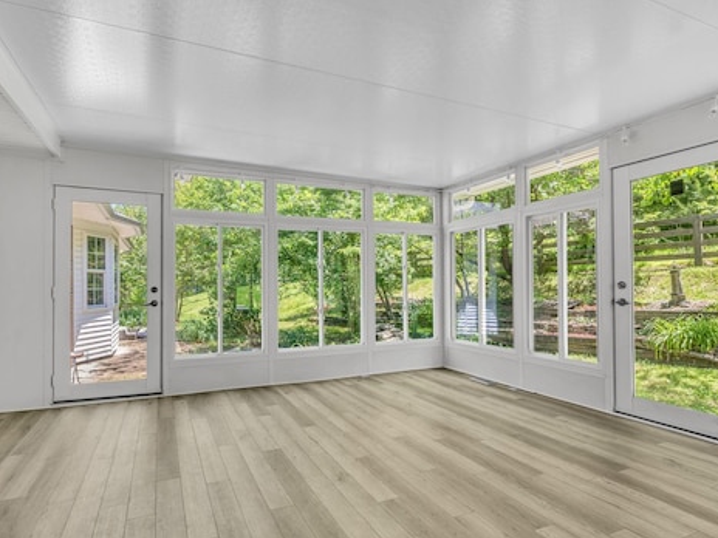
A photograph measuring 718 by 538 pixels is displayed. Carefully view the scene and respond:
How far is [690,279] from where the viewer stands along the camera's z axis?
3.67m

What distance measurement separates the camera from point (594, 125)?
4.08 m

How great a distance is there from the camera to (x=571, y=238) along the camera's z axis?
4.67m

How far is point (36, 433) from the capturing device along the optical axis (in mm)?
3482

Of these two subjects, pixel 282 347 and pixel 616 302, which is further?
pixel 282 347

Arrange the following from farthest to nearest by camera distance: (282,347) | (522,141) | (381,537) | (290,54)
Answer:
(282,347) > (522,141) > (290,54) > (381,537)

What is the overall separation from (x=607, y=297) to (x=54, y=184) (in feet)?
18.2

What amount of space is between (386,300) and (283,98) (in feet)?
11.2

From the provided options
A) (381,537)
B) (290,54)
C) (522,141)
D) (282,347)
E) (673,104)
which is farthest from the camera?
(282,347)

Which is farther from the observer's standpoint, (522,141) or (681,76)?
(522,141)

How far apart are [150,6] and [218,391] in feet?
12.7

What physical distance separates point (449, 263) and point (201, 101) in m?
4.13

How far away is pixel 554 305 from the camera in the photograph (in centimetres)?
482

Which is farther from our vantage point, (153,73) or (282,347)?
(282,347)

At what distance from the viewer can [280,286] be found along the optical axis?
5.37m

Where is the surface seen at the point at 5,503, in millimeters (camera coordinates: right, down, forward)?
(-1991, 1320, 2364)

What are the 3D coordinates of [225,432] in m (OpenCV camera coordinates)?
(-1.11, 1.35, 3.55)

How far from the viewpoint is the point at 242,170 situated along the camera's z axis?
5.17 m

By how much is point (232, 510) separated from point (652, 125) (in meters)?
4.39

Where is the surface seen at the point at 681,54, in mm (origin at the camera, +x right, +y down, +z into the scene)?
(2015, -1339, 2844)

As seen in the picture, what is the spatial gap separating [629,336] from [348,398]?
8.99 ft

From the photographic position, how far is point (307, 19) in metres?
2.37

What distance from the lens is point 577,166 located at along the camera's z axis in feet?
15.2
